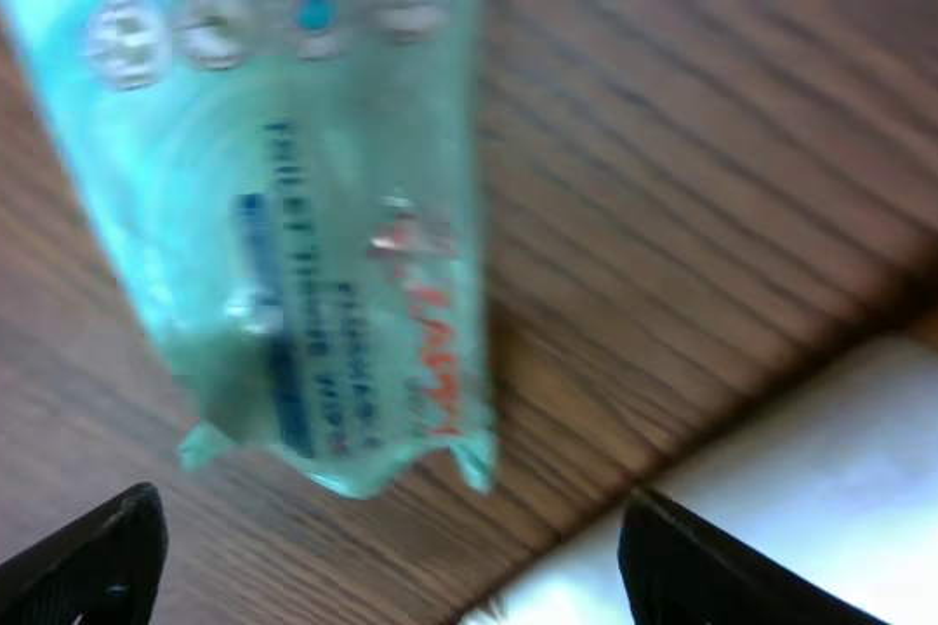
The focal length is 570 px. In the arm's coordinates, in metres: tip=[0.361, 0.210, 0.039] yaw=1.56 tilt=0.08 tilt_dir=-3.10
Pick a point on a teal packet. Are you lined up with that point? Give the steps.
Teal packet: pixel (261, 120)
Spot straight below the gripper: (390, 387)
Gap right in the picture ≈ -0.022 m
Gap up in the picture ≈ 0.063 m
Picture right, in the arm's axes = (cos(yaw), sin(yaw)) = (cos(1.56), sin(1.56)) = (0.011, 1.000)
Picture up, in the arm's axes = (-sin(yaw), cos(yaw)) = (-1.000, 0.011)
Move = gap right × picture right + gap up × picture up = -0.022 × (0.011, 1.000) + 0.063 × (-1.000, 0.011) = (-0.063, -0.021) m
New position = tip + move = (0.361, 0.210) + (-0.063, -0.021) = (0.298, 0.189) m
Length of the move = √((-0.063)² + (-0.021)²) = 0.066 m
Lined up (within 0.02 m)? 0.066 ≥ 0.02, so no
